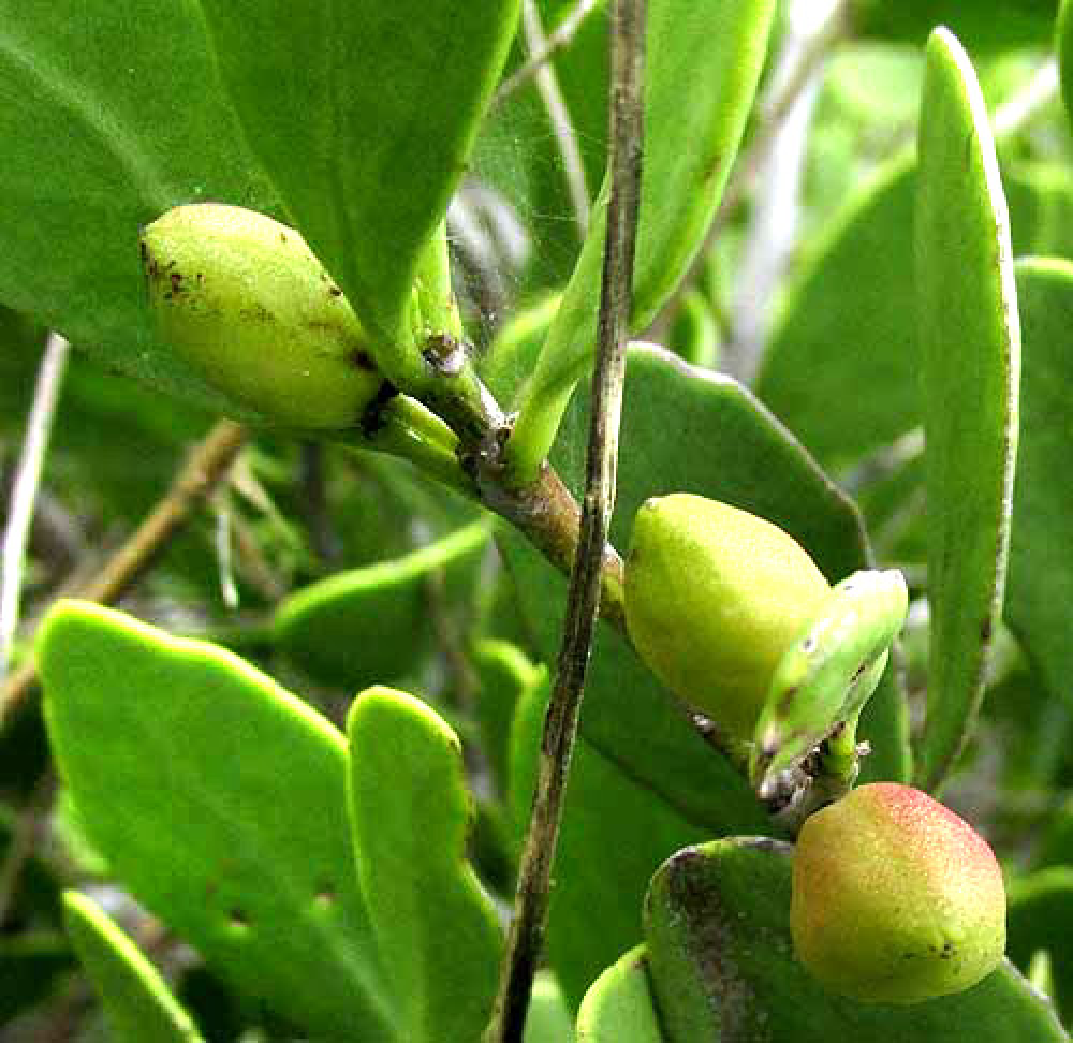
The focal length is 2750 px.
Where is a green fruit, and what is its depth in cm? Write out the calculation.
Pixel: (258, 316)
Endpoints: (157, 219), (361, 415)
Size in pixels = √((361 - 157)² + (415 - 219)²) = 283 px
Physical size ≈ 1.5 cm
Distance from the camera = focal length · physical size / size in pixels = 2750 · 1.5 / 283 = 14.6 cm
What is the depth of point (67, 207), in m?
0.16
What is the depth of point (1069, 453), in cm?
19.0
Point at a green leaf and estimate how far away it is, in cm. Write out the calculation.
Pixel: (968, 385)
Endpoints: (943, 31), (943, 777)
Size in pixels = 777 - 31 = 746 px
Physical size ≈ 4.2 cm
Distance from the camera = focal length · physical size / size in pixels = 2750 · 4.2 / 746 = 15.5 cm
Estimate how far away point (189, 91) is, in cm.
16.1
